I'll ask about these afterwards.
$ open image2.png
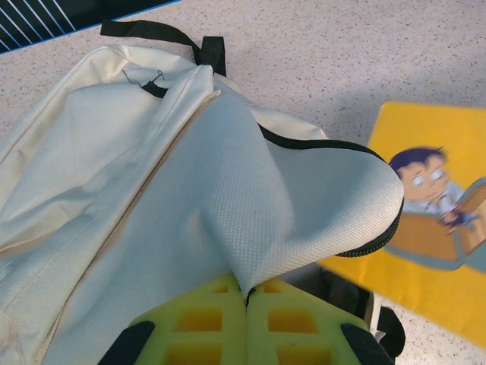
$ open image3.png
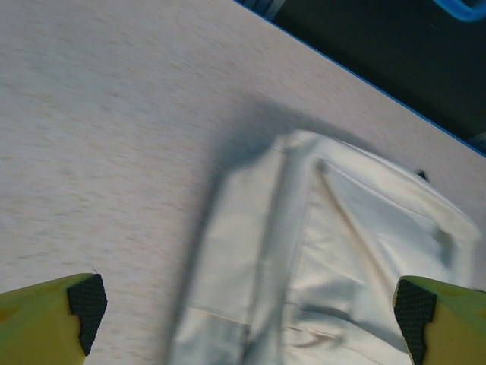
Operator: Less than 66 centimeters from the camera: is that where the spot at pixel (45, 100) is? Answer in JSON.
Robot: {"value": true}
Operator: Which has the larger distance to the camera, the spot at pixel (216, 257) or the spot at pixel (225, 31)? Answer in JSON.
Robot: {"value": "spot at pixel (225, 31)"}
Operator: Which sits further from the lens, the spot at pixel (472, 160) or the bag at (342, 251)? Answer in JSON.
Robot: {"value": "spot at pixel (472, 160)"}
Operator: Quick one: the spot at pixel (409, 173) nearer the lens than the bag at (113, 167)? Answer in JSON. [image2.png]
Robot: {"value": true}
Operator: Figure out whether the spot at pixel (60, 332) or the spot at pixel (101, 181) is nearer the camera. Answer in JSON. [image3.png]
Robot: {"value": "spot at pixel (60, 332)"}
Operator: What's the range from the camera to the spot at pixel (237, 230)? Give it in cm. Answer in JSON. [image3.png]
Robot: {"value_cm": 28.6}
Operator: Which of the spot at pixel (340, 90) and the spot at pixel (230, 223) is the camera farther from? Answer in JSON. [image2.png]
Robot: {"value": "spot at pixel (340, 90)"}
